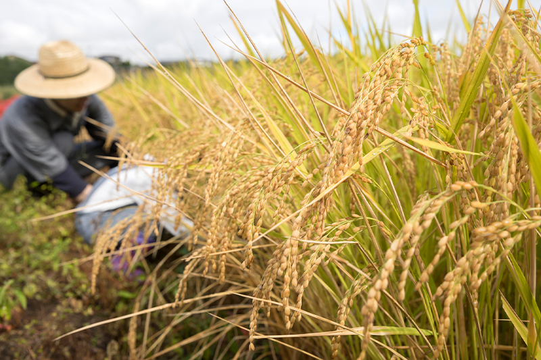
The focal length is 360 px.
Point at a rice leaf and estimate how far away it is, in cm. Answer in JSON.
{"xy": [358, 330], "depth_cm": 38.7}
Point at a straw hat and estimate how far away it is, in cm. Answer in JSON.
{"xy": [64, 73], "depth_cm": 139.0}
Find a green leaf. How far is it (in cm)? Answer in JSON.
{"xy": [439, 146], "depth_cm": 35.4}
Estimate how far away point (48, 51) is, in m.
1.366
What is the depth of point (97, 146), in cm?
176.0
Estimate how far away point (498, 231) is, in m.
0.311
